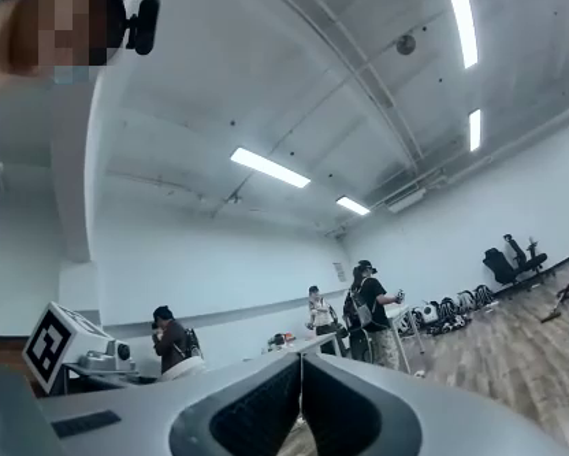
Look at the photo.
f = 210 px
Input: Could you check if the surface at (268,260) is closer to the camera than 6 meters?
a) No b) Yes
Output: b
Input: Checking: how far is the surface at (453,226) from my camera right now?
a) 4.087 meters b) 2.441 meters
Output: a
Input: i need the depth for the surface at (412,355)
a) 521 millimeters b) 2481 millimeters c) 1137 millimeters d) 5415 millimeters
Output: b
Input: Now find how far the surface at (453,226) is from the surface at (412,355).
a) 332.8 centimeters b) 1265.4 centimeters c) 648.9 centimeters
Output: a
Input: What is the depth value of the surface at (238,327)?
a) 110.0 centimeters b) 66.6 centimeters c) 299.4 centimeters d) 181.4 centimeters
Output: c
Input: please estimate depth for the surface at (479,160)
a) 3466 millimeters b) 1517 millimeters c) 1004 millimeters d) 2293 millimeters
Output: a
